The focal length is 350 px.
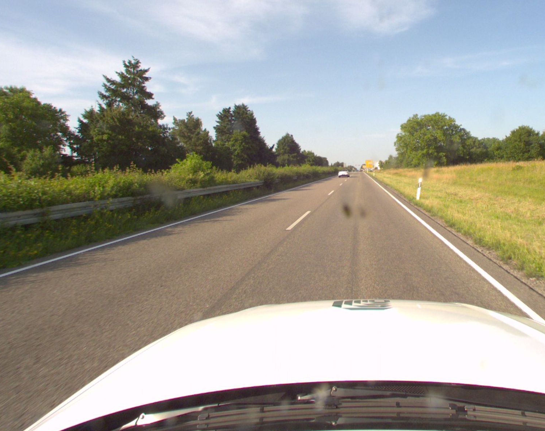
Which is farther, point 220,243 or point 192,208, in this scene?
point 192,208

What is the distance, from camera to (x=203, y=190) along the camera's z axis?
53.5 feet

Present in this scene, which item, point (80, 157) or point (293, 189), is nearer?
point (293, 189)

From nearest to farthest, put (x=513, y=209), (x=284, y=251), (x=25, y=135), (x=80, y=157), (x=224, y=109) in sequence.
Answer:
1. (x=284, y=251)
2. (x=513, y=209)
3. (x=25, y=135)
4. (x=80, y=157)
5. (x=224, y=109)

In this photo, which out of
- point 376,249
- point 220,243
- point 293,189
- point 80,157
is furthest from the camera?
point 80,157

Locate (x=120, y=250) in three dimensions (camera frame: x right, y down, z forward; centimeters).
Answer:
(-281, 61, 791)

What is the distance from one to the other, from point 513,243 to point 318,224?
4984mm

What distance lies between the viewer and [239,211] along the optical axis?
14.0 metres

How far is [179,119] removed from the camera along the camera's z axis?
208ft

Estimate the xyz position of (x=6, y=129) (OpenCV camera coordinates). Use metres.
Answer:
(-22.16, -7.69, 35.99)

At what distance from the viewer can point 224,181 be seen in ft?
62.7

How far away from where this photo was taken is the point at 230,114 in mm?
81986

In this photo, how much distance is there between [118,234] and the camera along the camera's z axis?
32.5 ft

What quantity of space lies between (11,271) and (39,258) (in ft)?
3.10

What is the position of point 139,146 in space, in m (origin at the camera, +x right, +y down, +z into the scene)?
(-13.56, -7.47, 41.17)

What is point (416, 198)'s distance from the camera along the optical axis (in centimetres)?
1620

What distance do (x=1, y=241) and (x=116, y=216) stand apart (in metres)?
2.56

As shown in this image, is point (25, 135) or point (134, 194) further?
point (25, 135)

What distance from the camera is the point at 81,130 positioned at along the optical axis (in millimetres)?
43347

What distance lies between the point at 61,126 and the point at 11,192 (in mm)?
37559

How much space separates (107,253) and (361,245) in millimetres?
4806

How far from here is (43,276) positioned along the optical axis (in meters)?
6.30

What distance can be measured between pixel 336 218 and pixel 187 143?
59.3 m
